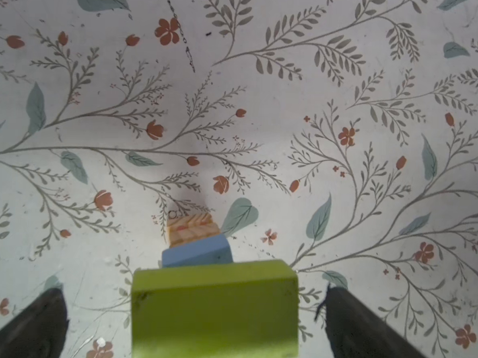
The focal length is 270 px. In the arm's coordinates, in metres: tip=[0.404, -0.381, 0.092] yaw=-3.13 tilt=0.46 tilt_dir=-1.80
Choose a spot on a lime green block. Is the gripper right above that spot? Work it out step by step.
Lime green block: pixel (217, 315)
Going straight down, the gripper lands at: (197, 306)
Error right in the picture: about 0.006 m
Error up in the picture: about -0.001 m
Picture right, in the arm's axes = (cos(yaw), sin(yaw)) = (cos(-3.13), sin(-3.13)) = (-1.000, -0.012)
Picture up, in the arm's axes = (-sin(yaw), cos(yaw)) = (0.012, -1.000)
Move = error right * picture right + error up * picture up = 0.006 * (-1.000, -0.012) + (-0.001) * (0.012, -1.000) = (-0.006, 0.001) m
New position = tip + move = (0.404, -0.381) + (-0.006, 0.001) = (0.398, -0.380) m
Length of the move = sqrt((-0.006)^2 + 0.001^2) = 0.006 m
Lined up (within 0.02 m)? 0.006 < 0.02, so yes
